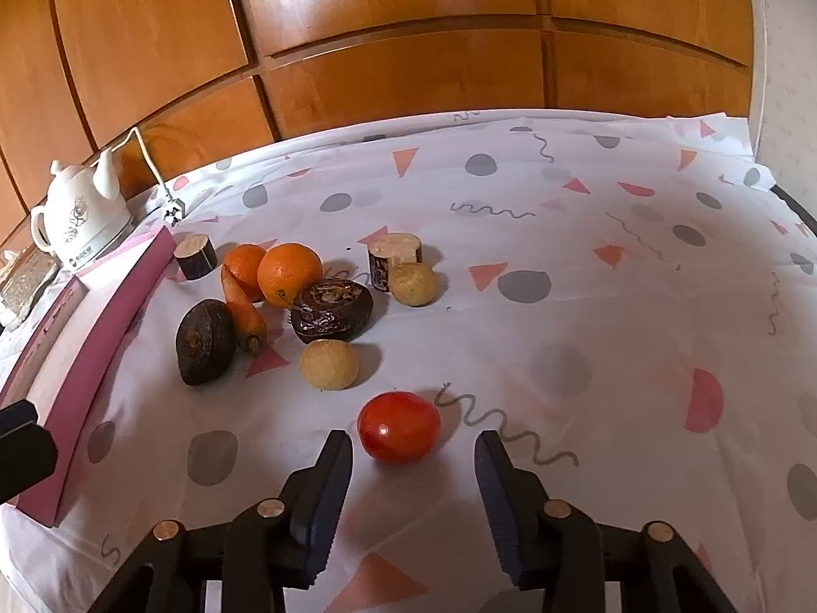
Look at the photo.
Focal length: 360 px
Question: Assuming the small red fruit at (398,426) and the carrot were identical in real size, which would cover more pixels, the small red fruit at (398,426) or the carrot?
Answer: the small red fruit

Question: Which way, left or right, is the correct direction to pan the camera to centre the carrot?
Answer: left

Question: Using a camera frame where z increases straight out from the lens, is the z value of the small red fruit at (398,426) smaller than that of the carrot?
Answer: yes

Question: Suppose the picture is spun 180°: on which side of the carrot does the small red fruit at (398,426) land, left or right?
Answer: left

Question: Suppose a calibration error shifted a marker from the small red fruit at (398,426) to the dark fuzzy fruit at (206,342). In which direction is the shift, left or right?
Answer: left

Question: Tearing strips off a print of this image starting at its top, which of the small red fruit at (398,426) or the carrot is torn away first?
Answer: the carrot

